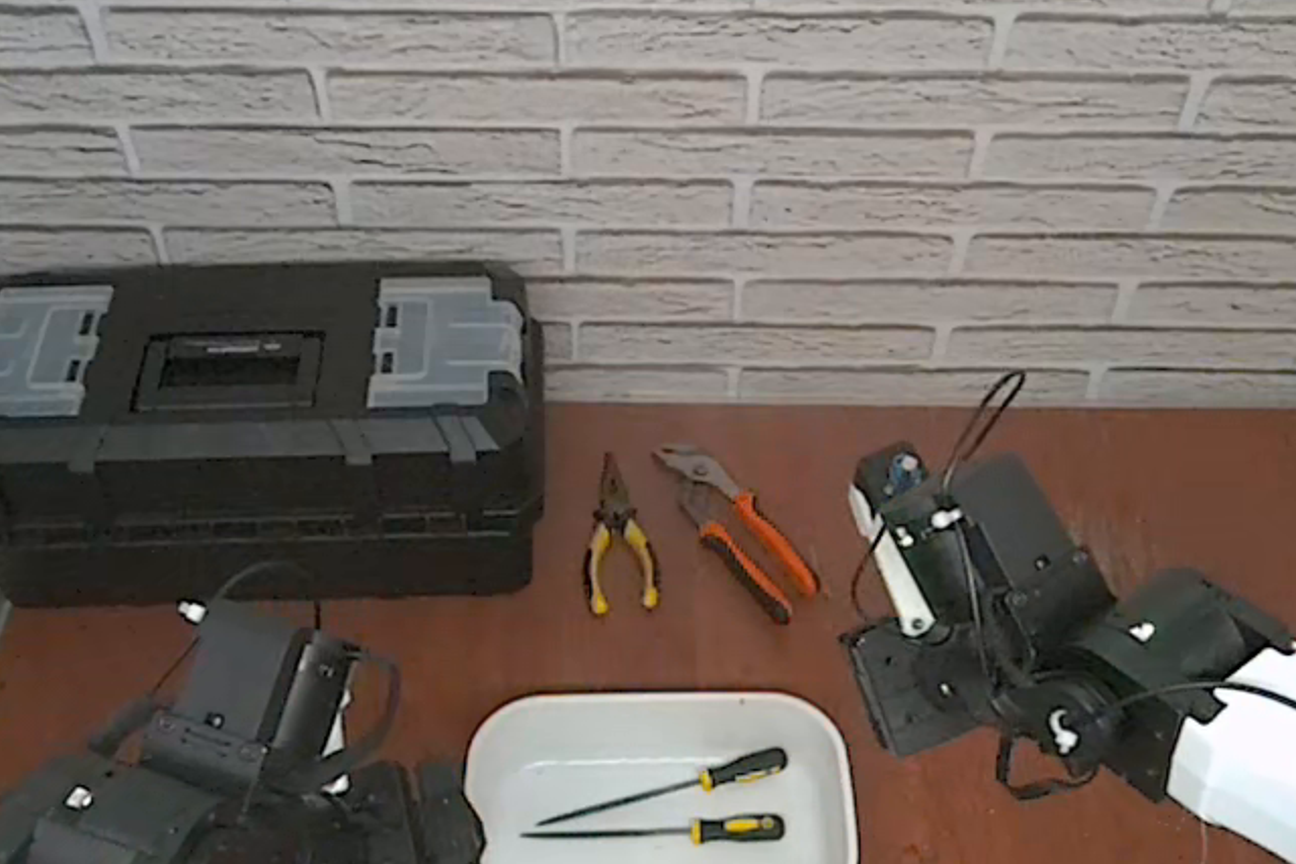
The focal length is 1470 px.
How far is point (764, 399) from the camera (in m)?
1.261
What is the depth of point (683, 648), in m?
1.077
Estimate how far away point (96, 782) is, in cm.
52.5
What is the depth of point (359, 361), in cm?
100.9
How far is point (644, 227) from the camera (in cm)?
113.5
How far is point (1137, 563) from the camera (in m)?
1.137
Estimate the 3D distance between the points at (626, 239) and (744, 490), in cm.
21.7
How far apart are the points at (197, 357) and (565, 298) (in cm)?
30.7
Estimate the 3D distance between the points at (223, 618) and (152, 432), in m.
0.424
